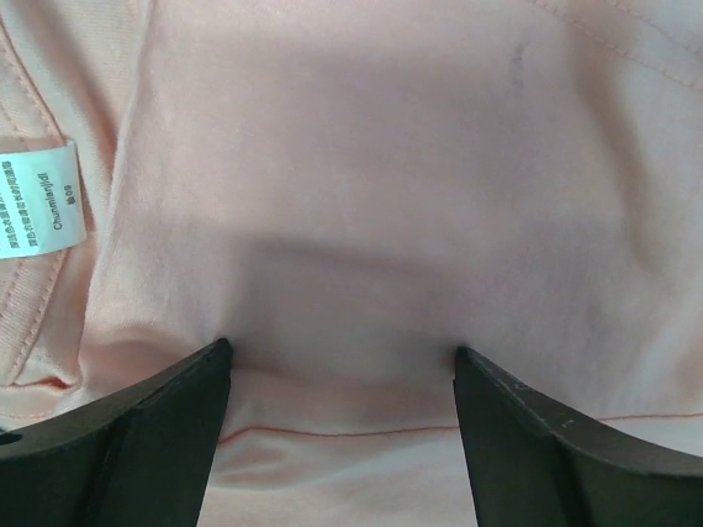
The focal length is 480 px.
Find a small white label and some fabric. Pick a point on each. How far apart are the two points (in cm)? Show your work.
Small white label: pixel (22, 194), depth ≈ 12.3 cm
Fabric: pixel (354, 188), depth ≈ 12.9 cm
Difference in the image plane ≈ 8.6 cm
Depth difference = 12.9 - 12.3 = 0.6 cm
Total distance = √(difference in the image plane² + depth difference²) = √(8.6² + 0.6²) = 8.6 cm
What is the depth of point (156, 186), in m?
0.127
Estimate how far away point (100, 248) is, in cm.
13.5
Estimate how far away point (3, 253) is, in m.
0.130
